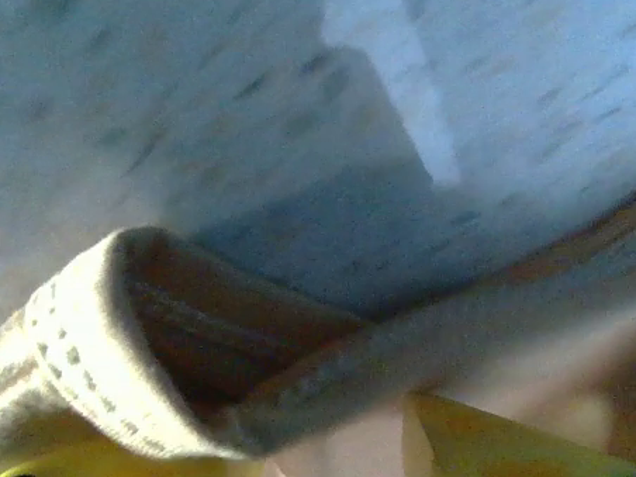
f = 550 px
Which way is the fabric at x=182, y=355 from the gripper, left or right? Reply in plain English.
Aligning the TCP with the fabric requires a shift to the left.
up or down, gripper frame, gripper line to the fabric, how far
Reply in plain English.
In the tool frame, the up-or-down offset from the tool line to the fabric is 0.9 inches up.
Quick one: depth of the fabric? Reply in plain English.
Seen from the camera, the fabric lies at a depth of 2.9 inches.
